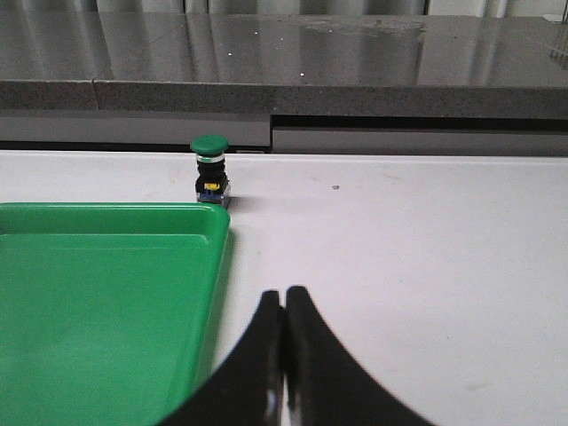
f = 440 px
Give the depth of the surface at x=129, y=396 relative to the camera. 27.9 centimeters
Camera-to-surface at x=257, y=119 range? 58.2 centimeters
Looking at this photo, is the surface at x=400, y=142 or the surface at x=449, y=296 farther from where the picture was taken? the surface at x=400, y=142
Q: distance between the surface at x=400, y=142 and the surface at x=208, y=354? 40.5 centimeters
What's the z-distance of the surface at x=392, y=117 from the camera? 58.3 centimeters
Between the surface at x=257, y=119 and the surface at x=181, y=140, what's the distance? 11.1 centimeters
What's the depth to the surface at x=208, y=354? 30.9 centimeters
